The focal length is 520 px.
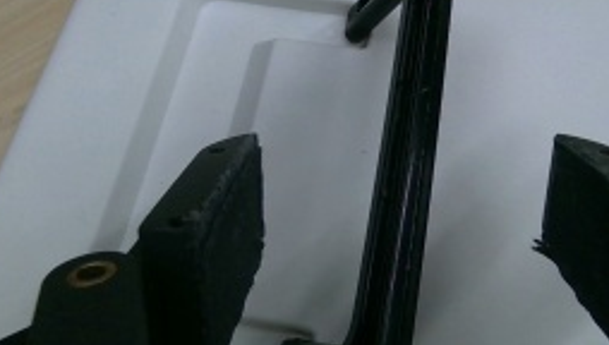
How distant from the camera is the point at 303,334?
13.0 cm

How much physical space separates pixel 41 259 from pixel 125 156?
33 mm

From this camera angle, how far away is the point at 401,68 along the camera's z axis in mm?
108

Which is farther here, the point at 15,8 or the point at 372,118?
the point at 15,8

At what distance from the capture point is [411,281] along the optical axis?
89mm

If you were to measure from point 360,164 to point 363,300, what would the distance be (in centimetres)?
5.3

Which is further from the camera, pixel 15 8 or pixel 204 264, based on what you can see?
pixel 15 8

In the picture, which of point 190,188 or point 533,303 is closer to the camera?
point 190,188

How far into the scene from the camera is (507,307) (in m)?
0.13

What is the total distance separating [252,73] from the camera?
0.16 metres

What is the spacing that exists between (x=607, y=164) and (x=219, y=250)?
63 mm

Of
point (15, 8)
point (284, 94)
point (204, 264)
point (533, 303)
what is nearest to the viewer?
point (204, 264)

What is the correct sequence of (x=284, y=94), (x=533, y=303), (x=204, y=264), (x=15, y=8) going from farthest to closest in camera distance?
(x=15, y=8)
(x=284, y=94)
(x=533, y=303)
(x=204, y=264)

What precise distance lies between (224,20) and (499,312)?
11.8 cm

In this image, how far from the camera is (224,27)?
0.17 meters

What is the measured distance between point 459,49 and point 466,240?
58mm

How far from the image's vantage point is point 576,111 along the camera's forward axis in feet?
0.47

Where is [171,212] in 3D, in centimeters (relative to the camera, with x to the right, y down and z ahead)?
(-1.8, 0.5, 7.6)

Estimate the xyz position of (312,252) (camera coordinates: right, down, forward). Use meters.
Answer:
(0.003, 0.020, 0.135)

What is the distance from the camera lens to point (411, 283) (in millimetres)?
89

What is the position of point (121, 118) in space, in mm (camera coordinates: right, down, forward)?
(-52, -16, 153)

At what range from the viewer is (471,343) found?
0.420 ft

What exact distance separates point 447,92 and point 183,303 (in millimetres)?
103
